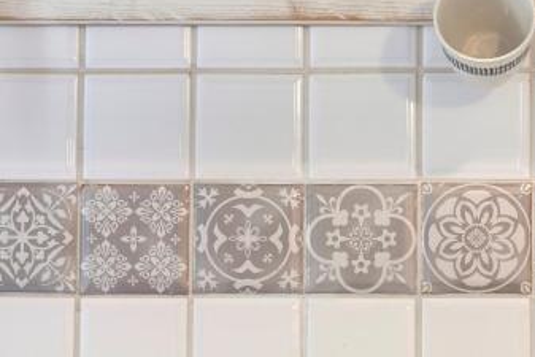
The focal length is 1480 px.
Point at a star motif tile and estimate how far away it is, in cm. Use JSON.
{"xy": [361, 238], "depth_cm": 135.7}
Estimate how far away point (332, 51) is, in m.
1.36
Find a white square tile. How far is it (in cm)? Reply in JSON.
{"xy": [361, 126], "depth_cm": 135.9}
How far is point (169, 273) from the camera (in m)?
1.36
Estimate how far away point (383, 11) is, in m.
1.34
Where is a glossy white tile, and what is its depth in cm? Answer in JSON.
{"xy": [362, 46], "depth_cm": 135.8}
